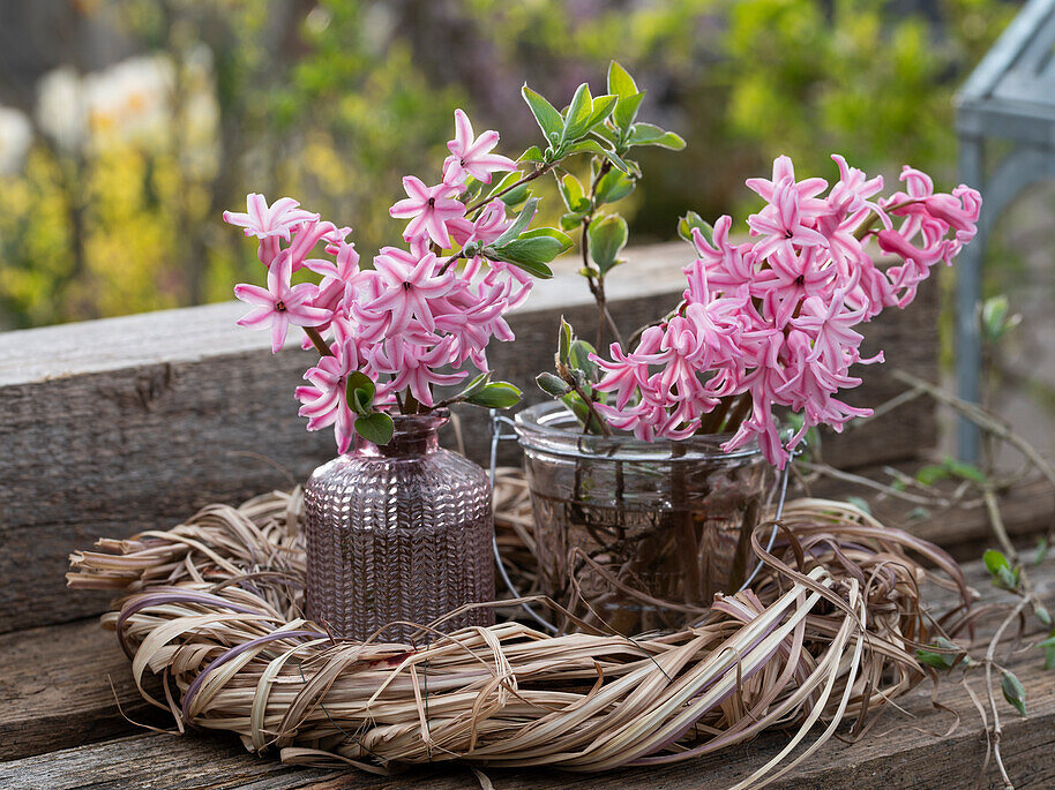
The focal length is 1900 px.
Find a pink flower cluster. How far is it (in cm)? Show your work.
Pixel: (785, 309)
Opposite edges: (633, 430), (964, 187)
Span in the image = sqrt((964 - 633)^2 + (430 - 187)^2) = 411 px
Physical span ≈ 14.0 cm
Distance = focal length * physical span / span in the image = 1900 * 14.0 / 411 = 64.7 cm
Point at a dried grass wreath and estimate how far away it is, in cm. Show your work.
Pixel: (518, 669)
Opposite edges: (105, 625), (950, 631)
Span in the image = sqrt((950 - 105)^2 + (631 - 625)^2) = 845 px
Physical span ≈ 29.6 cm
Distance = focal length * physical span / span in the image = 1900 * 29.6 / 845 = 66.6 cm
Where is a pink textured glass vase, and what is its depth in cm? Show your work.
Pixel: (398, 539)
Opposite edges: (379, 640), (427, 414)
Span in the image = sqrt((427 - 379)^2 + (640 - 414)^2) = 231 px
Physical span ≈ 8.5 cm
Distance = focal length * physical span / span in the image = 1900 * 8.5 / 231 = 69.9 cm
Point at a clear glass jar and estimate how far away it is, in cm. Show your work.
Pixel: (637, 519)
Opposite edges: (529, 483), (752, 555)
Span in the image = sqrt((752 - 529)^2 + (555 - 483)^2) = 234 px
Physical span ≈ 8.7 cm
Distance = focal length * physical span / span in the image = 1900 * 8.7 / 234 = 70.6 cm
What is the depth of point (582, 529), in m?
0.709
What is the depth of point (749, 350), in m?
0.642
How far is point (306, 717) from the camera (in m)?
0.653
